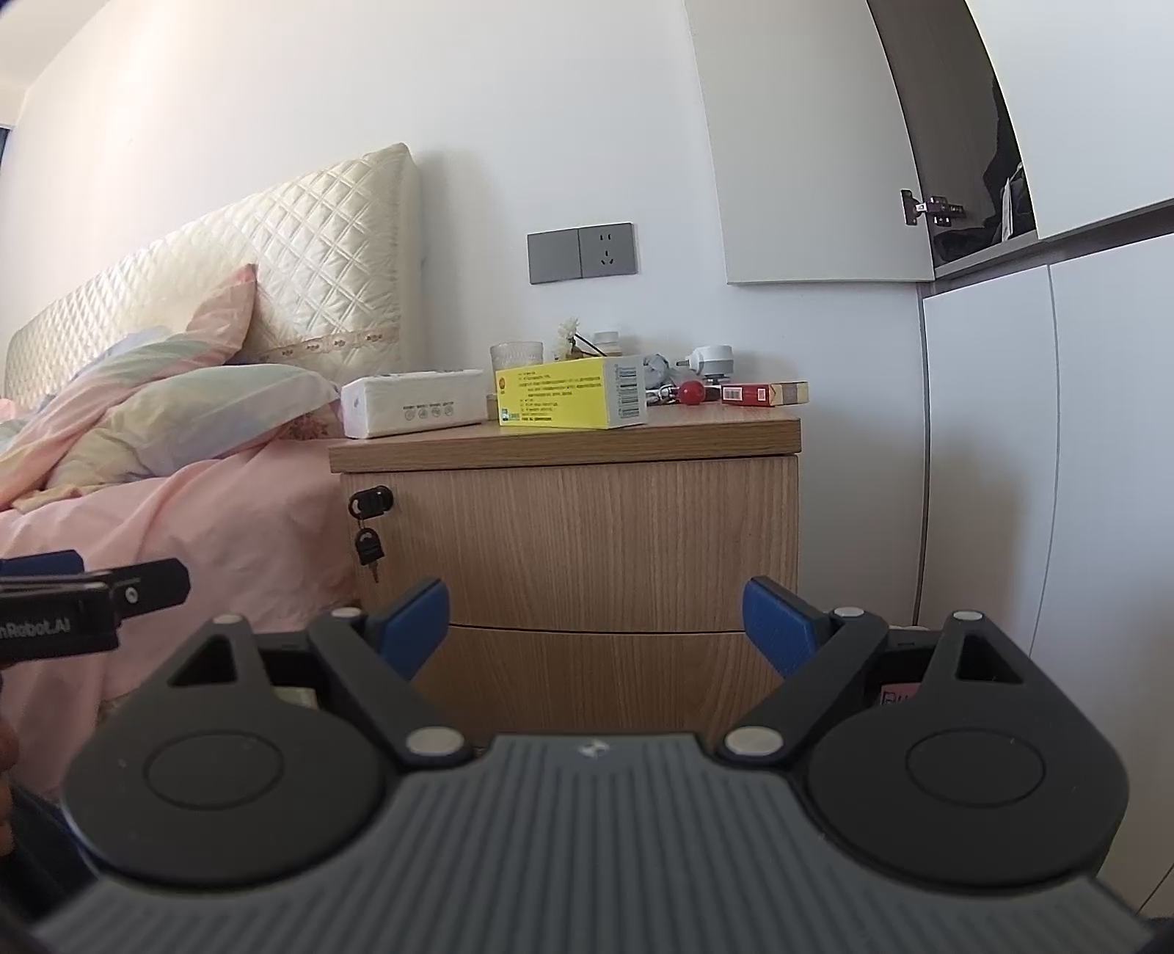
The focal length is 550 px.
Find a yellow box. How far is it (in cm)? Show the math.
Location: (569, 393)
Edges: (569, 360), (572, 428)
Size in pixels = √((572 - 569)² + (428 - 360)²) = 68 px
Real size ≈ 5.3 cm
Distance from the camera = focal length · real size / size in pixels = 550 · 5.3 / 68 = 42.9 cm
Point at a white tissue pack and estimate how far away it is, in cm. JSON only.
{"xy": [415, 404], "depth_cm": 51.0}
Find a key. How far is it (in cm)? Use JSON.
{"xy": [367, 547], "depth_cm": 43.8}
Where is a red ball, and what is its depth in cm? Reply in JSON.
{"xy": [689, 391], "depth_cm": 61.4}
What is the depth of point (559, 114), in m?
0.798
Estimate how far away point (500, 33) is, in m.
0.782
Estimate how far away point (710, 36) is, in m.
0.710
